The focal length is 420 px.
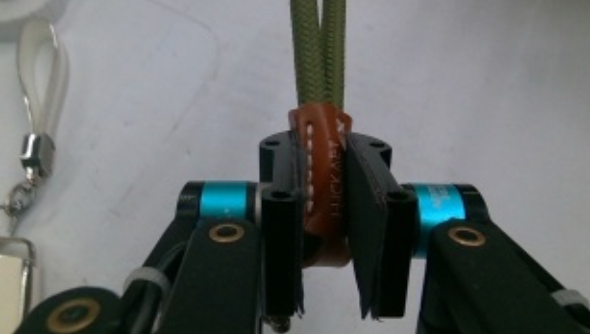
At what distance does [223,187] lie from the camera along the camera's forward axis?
0.087 metres

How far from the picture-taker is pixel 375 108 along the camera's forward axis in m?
0.241

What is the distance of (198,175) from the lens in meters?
0.210

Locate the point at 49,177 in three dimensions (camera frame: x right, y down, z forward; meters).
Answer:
(-0.120, 0.005, 0.199)

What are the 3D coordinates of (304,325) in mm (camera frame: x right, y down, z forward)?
(4, 70, 188)

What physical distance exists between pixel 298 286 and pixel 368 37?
8.35 inches

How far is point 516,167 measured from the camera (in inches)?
9.26

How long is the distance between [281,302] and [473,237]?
3.8 centimetres

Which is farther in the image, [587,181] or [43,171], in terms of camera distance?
[587,181]

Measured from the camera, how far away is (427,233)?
8.1cm

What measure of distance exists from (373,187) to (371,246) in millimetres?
12

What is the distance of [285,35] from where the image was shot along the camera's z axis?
0.836 feet

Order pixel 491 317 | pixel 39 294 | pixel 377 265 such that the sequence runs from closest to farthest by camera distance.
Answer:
pixel 491 317 → pixel 377 265 → pixel 39 294

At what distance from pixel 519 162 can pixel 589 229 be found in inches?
1.86

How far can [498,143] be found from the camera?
241 mm

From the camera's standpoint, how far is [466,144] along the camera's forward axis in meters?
0.238

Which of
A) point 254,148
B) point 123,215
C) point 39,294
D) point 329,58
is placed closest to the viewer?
point 329,58

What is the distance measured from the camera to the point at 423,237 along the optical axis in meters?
0.081

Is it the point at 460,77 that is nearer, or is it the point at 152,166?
the point at 152,166

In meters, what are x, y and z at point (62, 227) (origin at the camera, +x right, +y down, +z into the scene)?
(-0.108, 0.028, 0.191)

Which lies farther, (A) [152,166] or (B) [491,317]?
(A) [152,166]

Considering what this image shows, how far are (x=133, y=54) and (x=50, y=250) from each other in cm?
11.6

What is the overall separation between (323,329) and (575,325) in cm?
14.5
